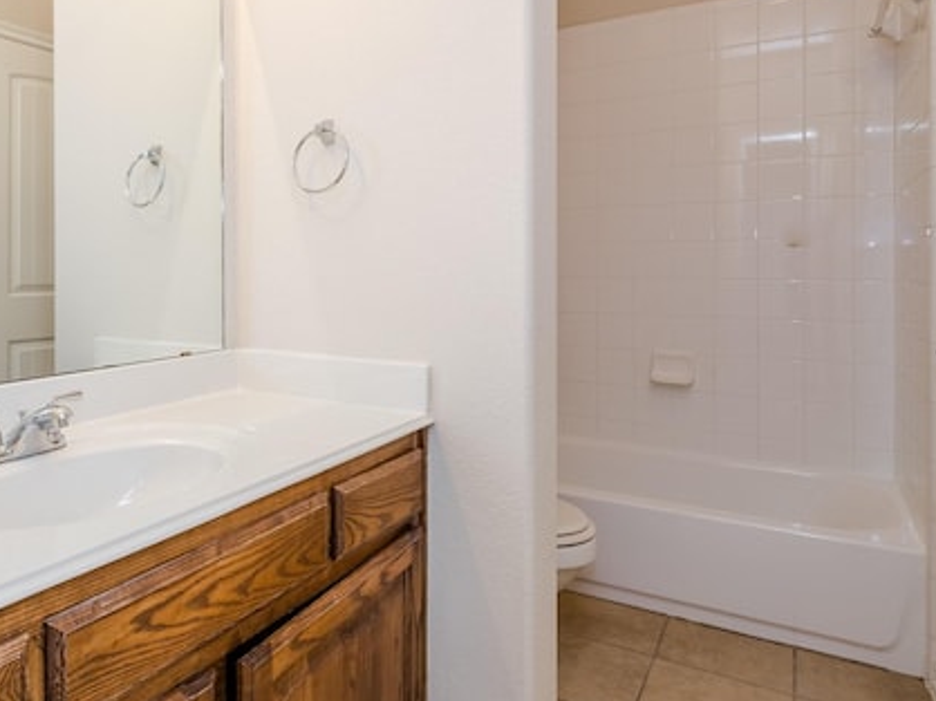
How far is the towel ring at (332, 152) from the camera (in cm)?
145.5
